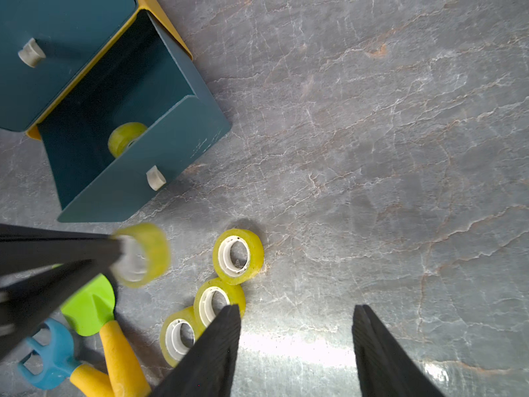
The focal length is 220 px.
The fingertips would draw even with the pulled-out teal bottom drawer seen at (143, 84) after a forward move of 268 mm.
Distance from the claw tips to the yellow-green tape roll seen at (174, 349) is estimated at 199 mm.
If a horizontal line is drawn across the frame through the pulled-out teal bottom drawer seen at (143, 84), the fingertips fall below it.
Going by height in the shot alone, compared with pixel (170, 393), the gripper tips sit higher.
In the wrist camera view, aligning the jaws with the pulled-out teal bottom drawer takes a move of 207 mm to the left and 76 mm up.
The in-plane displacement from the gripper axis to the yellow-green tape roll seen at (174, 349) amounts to 120 mm to the left and 142 mm down.
